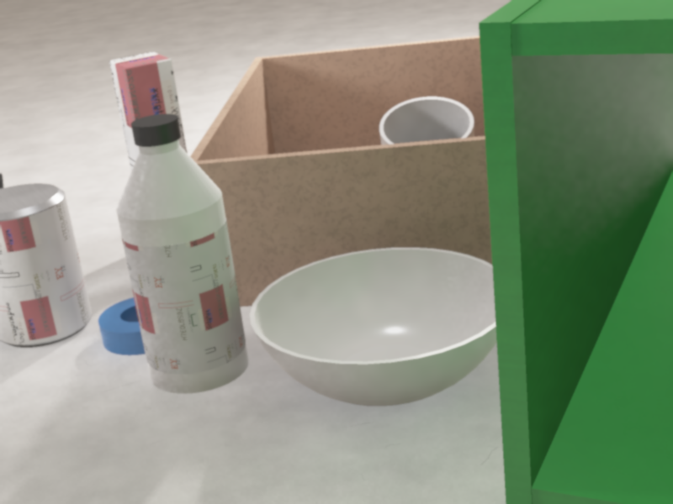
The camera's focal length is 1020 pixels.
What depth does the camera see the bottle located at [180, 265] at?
~0.650 meters
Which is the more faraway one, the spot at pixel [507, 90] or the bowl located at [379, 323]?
the bowl located at [379, 323]
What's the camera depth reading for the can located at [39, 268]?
~0.753 meters
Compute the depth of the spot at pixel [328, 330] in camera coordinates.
~0.714 meters
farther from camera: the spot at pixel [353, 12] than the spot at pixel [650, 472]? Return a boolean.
true
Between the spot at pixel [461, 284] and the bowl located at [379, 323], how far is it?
~0.065 meters
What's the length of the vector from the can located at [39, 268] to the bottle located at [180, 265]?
~0.158 meters
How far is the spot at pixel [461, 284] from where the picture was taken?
~0.708 meters
